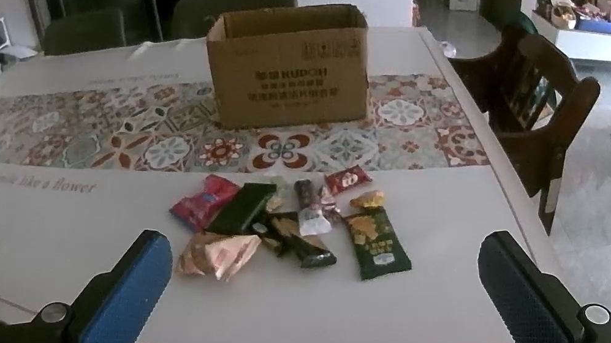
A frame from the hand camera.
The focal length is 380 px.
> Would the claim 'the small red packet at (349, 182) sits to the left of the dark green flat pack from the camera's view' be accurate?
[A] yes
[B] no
B
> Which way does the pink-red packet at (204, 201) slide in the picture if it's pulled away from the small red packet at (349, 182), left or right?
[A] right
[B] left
B
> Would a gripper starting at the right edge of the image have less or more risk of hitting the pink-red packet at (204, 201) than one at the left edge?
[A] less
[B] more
A
